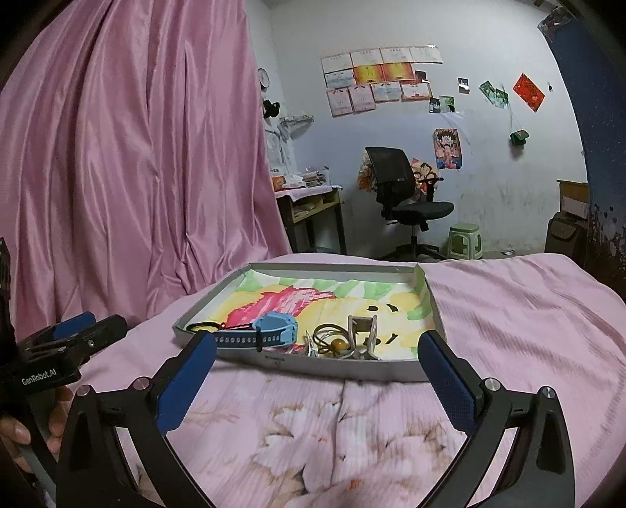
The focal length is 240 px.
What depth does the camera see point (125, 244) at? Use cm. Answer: 46.9 cm
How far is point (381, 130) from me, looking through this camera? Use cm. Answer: 181.3 cm
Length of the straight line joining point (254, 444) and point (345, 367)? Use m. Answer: 0.118 m
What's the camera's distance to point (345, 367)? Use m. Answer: 0.226 m
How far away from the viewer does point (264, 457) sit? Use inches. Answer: 5.7 in
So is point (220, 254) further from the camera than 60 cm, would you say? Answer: yes
